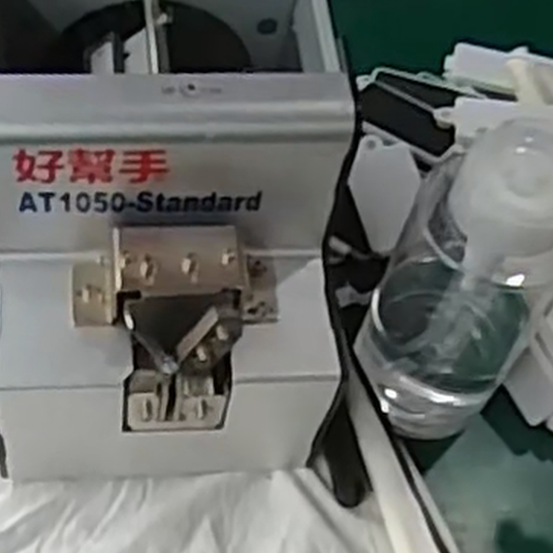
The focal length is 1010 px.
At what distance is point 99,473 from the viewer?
0.402 metres

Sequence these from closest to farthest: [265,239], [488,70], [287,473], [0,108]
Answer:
[0,108] → [265,239] → [287,473] → [488,70]

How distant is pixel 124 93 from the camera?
0.329 metres

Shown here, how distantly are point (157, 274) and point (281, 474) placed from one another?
11.5 centimetres

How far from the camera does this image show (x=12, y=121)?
1.044 ft

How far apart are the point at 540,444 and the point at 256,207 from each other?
17.4 centimetres

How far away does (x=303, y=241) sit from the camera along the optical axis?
0.379m

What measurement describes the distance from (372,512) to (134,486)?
97 millimetres

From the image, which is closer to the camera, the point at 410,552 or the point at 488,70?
the point at 410,552

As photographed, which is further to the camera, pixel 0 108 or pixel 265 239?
pixel 265 239

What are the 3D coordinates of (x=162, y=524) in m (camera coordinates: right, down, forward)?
(-0.045, 0.098, 0.389)

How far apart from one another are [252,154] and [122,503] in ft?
0.503

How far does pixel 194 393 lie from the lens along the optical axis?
0.362m

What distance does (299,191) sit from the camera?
0.357 metres

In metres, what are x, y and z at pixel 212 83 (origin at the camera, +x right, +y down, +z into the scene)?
(-0.021, -0.062, 0.337)

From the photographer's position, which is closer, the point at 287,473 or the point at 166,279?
the point at 166,279

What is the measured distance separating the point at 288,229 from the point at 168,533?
12.8cm

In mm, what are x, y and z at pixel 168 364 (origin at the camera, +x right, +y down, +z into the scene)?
(-38, 31, 354)

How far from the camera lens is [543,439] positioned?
444 millimetres

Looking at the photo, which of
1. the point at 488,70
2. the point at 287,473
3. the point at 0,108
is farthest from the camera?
the point at 488,70

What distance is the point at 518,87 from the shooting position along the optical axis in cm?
53.9

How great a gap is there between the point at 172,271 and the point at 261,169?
45mm

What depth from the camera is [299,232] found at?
0.375 metres
